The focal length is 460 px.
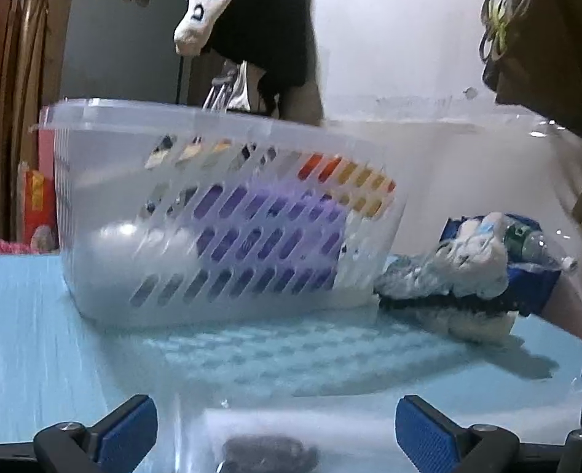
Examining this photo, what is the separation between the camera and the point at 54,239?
234.6 centimetres

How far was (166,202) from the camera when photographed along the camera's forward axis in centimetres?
24.2

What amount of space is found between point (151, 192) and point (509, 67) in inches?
24.15

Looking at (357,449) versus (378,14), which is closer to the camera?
(357,449)

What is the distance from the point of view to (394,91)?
1158mm

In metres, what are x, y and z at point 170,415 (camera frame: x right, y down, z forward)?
(-0.051, 0.075, 0.179)

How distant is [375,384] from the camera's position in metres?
0.24

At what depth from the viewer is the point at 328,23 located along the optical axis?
139.1 cm

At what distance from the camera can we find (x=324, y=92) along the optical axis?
55.73 inches

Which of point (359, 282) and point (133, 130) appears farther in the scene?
point (359, 282)

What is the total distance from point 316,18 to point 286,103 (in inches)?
13.00

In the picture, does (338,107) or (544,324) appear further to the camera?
(338,107)

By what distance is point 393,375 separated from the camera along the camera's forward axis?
254 millimetres

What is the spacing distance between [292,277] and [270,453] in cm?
16.3

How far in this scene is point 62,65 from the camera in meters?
2.24

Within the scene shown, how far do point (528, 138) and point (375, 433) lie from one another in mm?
838

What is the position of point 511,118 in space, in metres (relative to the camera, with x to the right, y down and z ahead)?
(0.460, -0.260, 0.863)

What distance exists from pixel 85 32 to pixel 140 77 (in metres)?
0.45

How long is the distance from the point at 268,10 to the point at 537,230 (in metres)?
1.08

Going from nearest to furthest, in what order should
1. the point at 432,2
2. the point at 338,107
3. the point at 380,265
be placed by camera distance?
the point at 380,265, the point at 432,2, the point at 338,107

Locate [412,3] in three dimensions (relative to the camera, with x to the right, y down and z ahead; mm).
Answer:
(323, -631, 1083)

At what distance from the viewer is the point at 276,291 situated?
307mm

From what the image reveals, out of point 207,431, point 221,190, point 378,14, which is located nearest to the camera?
point 207,431
